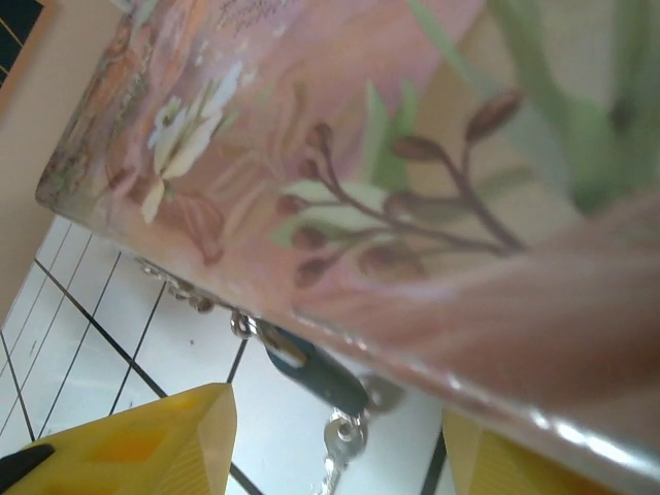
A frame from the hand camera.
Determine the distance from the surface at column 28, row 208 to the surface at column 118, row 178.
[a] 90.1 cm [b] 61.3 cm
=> b
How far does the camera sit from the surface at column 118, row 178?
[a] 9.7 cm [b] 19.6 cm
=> a
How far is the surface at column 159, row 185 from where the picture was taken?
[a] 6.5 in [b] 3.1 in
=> b
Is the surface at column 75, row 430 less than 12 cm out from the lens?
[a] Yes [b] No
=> a
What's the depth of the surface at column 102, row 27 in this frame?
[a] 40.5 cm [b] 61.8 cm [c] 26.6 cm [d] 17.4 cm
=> b
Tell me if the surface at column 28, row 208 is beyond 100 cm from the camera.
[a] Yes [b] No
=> b
